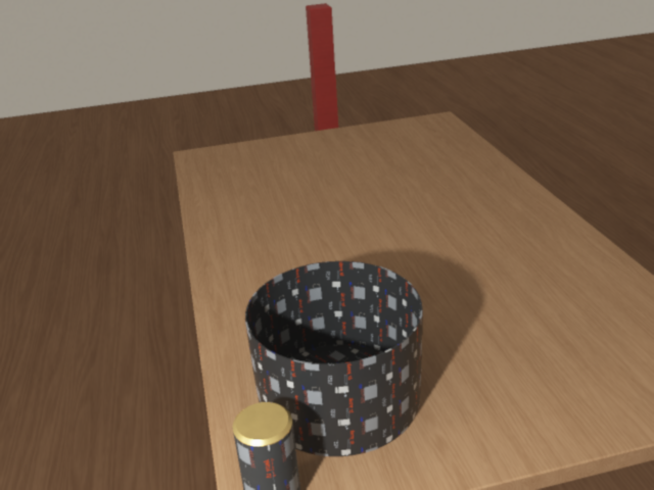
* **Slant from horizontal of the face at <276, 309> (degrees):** 90
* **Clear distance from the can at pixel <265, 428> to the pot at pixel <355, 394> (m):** 0.040
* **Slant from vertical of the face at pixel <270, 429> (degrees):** 90
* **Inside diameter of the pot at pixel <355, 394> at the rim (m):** 0.224
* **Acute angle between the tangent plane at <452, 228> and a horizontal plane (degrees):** 0
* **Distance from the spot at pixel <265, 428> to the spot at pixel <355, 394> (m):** 0.122
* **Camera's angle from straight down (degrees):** 60
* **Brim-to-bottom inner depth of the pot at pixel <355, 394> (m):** 0.147
